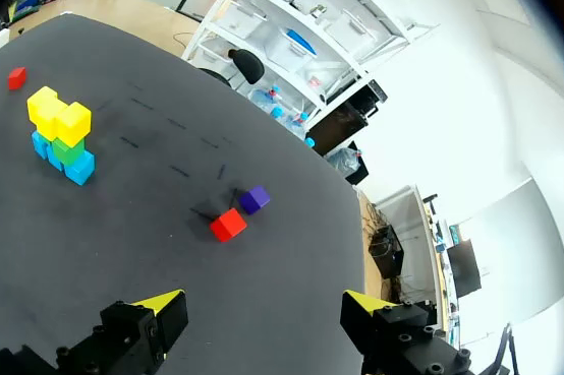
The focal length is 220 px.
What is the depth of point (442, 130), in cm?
155.7
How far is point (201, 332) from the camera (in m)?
0.215
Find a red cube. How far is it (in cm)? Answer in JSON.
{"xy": [230, 223], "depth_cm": 26.7}
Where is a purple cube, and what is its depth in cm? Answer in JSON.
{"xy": [256, 199], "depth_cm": 31.2}
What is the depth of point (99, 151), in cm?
20.7
